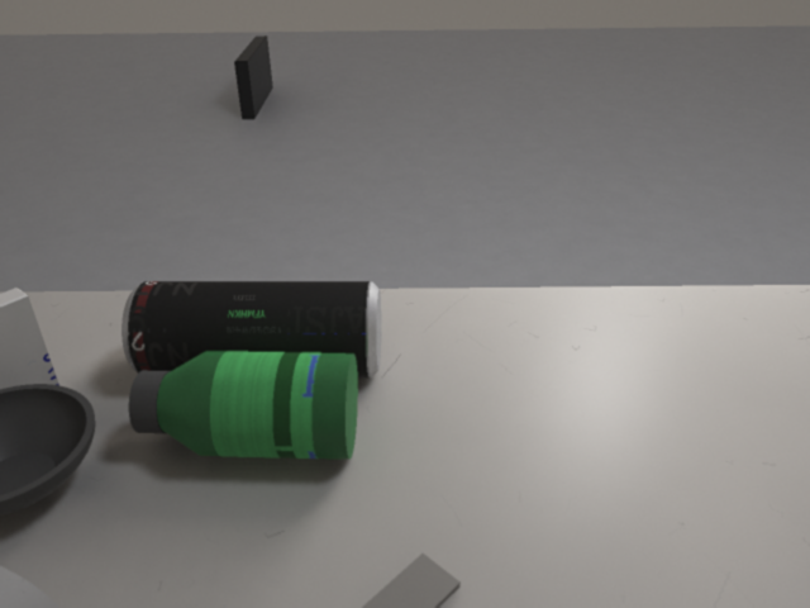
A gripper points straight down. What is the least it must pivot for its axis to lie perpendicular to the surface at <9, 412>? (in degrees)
about 55 degrees
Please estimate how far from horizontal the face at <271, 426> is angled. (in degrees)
about 73 degrees
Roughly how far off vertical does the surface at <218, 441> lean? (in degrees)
about 4 degrees
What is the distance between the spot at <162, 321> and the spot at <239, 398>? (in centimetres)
about 8 centimeters
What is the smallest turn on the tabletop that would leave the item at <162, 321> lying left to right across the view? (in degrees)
about 1 degree
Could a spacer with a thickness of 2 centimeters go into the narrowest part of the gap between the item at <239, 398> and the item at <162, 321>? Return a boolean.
false
